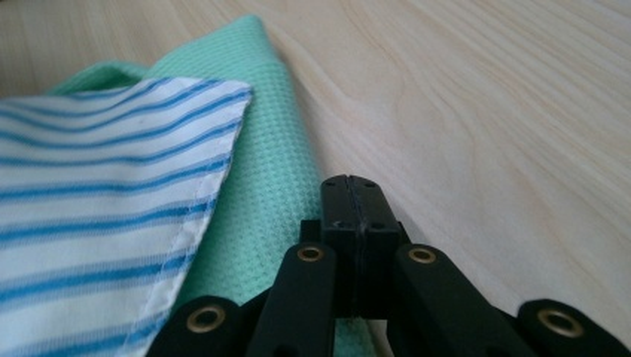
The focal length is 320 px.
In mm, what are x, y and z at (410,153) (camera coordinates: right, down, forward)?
(37, -9, 125)

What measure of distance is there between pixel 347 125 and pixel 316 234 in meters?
0.065

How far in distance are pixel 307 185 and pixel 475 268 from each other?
0.061 metres

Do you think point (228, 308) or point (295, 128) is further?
point (295, 128)

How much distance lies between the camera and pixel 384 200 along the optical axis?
0.273ft

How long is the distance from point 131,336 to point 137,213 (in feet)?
0.100

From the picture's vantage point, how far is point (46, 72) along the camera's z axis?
0.583ft

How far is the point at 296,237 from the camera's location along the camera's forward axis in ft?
0.284

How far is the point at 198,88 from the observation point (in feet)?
0.353

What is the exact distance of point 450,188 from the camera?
0.384 ft

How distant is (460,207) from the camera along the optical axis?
4.46 inches

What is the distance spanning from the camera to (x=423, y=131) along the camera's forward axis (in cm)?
12.9

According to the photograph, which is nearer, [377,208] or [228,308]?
[228,308]

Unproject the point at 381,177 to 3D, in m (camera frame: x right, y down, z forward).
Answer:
(0.025, 0.000, 0.122)

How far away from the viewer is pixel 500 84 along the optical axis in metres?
0.135

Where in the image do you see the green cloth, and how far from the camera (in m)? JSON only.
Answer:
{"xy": [261, 162], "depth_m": 0.095}

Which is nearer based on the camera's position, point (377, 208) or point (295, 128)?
point (377, 208)

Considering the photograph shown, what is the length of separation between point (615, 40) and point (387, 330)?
0.521 ft
